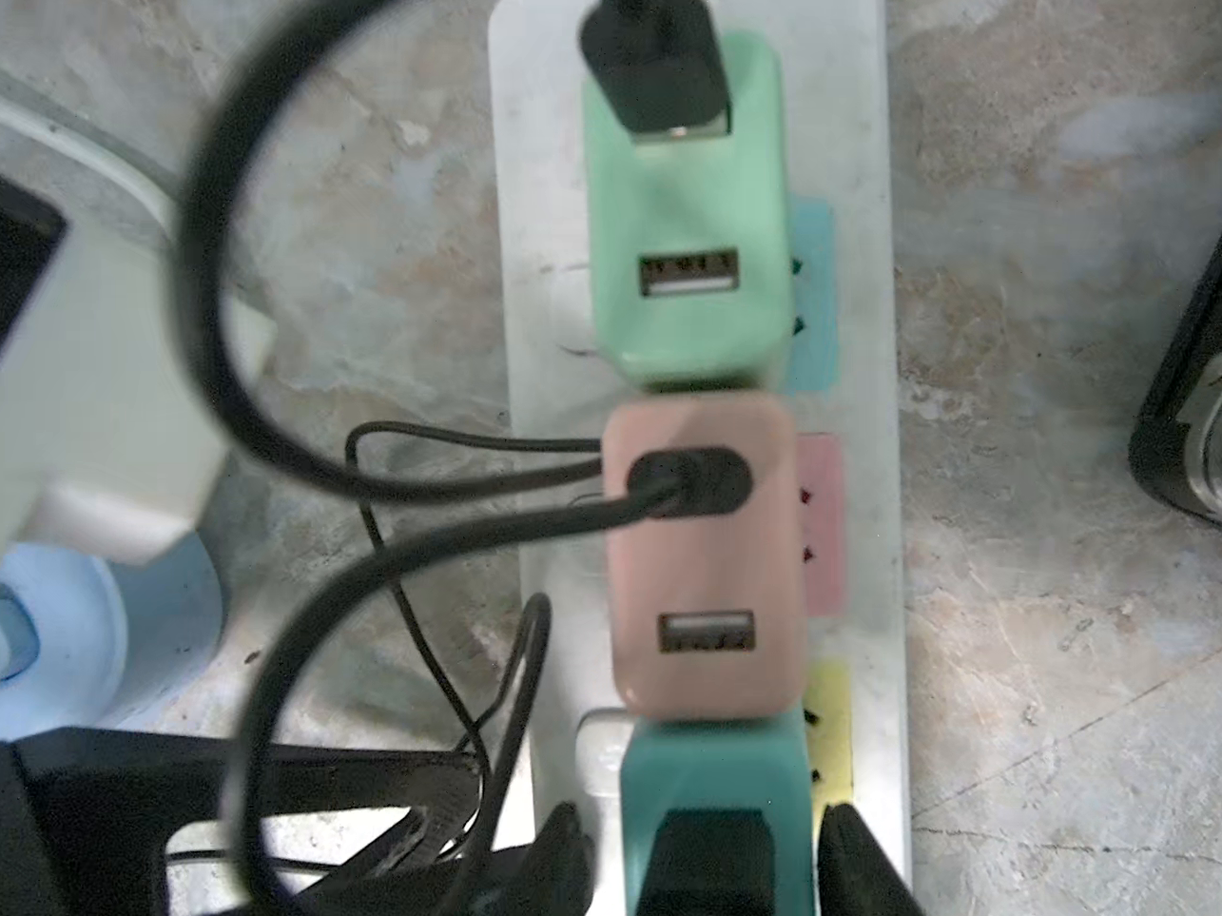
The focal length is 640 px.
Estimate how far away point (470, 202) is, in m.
0.156
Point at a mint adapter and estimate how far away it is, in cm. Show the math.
Position in the image: (679, 202)
Opposite edges: (588, 217), (788, 206)
Size in pixels = √((788 − 588)² + (217 − 206)²) = 200 px
Physical size ≈ 2.5 cm
Distance = focal length × physical size ÷ size in pixels = 640 × 2.5 ÷ 200 = 8.0 cm
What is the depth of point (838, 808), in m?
0.092
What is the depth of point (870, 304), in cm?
12.4
